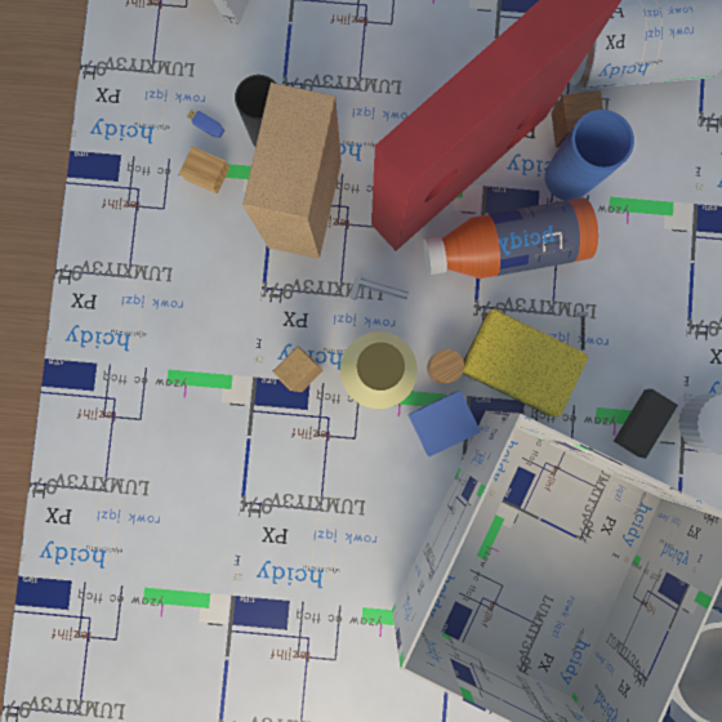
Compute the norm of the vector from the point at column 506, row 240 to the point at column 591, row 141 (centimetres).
11.8
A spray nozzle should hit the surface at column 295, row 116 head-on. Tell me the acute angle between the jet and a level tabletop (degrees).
90
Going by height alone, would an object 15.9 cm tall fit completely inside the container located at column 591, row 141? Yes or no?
no
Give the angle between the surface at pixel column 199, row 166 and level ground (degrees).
0
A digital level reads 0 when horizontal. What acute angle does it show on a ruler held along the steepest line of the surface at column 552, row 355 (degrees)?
0
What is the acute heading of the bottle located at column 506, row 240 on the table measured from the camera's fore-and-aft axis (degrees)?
82
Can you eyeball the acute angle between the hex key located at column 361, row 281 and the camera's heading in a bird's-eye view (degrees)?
71
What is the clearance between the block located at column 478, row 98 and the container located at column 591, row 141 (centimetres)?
2.9
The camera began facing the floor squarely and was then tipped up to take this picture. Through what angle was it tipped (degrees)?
4
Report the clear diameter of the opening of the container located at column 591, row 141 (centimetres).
4.3
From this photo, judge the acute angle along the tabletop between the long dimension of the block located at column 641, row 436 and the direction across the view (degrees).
58
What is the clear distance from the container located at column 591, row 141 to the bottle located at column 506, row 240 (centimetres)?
0.6
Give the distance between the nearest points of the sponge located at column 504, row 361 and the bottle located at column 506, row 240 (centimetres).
2.7
